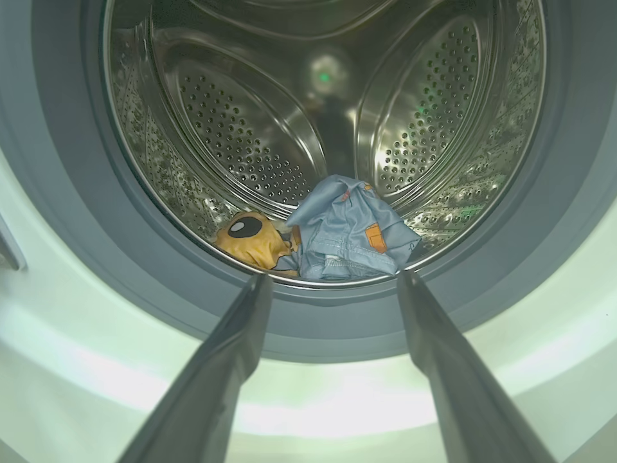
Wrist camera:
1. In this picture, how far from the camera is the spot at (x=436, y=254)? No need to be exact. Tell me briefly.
Depth: 30 cm.
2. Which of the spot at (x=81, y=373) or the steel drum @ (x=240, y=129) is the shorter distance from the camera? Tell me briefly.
The spot at (x=81, y=373), it seems.
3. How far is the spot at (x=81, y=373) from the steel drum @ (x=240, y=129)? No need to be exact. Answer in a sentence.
I get 40 cm.
